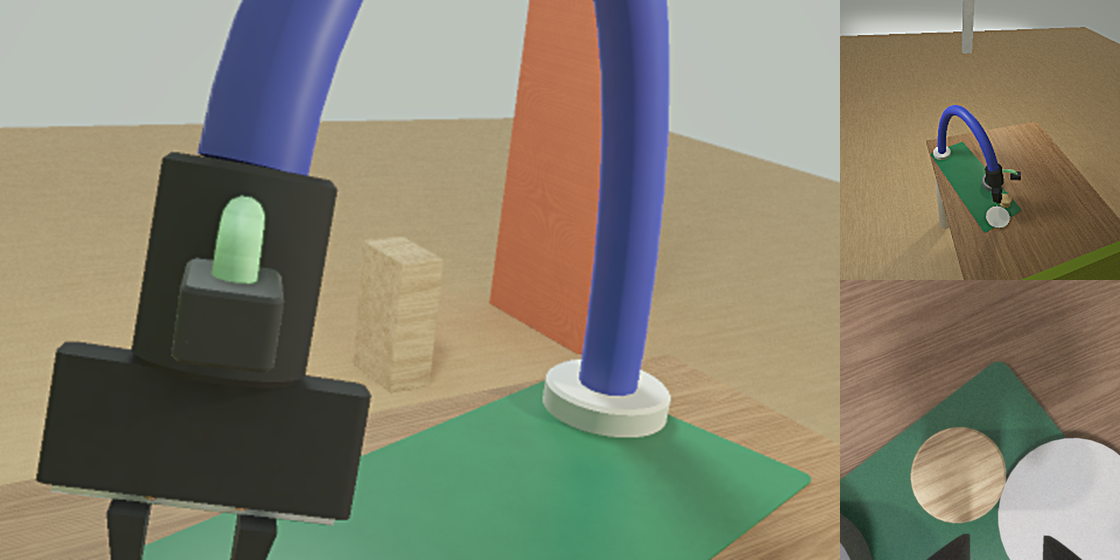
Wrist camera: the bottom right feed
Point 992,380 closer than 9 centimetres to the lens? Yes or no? no
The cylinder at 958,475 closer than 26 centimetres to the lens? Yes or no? yes
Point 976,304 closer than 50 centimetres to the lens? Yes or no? yes
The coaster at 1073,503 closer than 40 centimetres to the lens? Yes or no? yes
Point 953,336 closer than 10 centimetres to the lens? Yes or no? no
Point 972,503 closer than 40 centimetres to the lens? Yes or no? yes
